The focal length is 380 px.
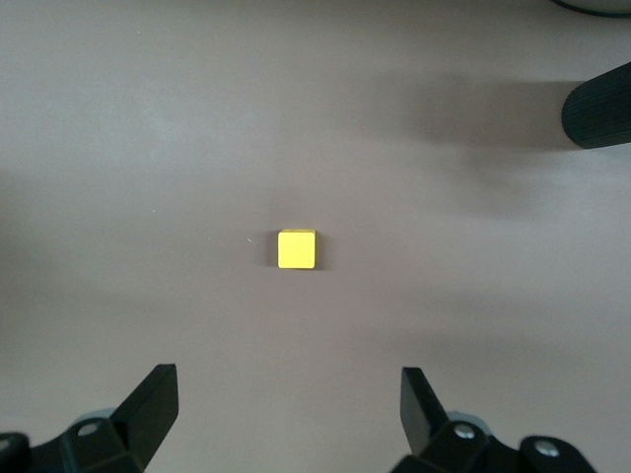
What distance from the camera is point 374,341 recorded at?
588 millimetres

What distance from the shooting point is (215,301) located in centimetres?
58.4

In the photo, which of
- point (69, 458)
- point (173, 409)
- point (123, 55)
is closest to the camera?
point (69, 458)

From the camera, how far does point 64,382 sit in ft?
1.983

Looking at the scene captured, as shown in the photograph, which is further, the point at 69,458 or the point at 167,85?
the point at 167,85

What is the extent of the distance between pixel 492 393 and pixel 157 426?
0.597 meters

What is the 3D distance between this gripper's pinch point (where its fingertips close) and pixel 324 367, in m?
0.454

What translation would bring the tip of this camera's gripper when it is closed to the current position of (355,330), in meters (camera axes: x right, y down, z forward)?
(0.068, 0.083, 0.423)

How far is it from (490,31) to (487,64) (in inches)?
1.78

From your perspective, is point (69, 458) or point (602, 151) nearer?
point (69, 458)

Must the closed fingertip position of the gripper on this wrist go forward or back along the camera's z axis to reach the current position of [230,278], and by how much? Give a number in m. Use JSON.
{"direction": "forward", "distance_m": 0.416}

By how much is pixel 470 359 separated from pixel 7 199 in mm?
748

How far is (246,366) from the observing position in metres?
0.597

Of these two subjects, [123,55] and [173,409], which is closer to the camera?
[173,409]

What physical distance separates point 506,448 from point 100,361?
0.649 m

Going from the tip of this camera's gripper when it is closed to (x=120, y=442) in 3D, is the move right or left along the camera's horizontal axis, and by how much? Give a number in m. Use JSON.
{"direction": "left", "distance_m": 0.046}

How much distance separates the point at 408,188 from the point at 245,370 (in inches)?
14.77

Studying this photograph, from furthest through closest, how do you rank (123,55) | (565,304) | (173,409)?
(565,304)
(123,55)
(173,409)

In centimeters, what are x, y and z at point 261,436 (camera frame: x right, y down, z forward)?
(-9.1, 31.9, 61.0)

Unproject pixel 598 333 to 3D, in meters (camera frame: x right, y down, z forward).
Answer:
(0.433, 0.147, 0.582)

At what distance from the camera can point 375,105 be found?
1.789 feet

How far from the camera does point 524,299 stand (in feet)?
1.891

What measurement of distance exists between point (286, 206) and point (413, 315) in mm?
255

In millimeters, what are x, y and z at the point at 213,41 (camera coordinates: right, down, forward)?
(-148, -279, 538)

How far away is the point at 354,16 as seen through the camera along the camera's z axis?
20.89 inches

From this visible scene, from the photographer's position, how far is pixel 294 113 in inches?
21.59

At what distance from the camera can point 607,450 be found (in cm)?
60.5
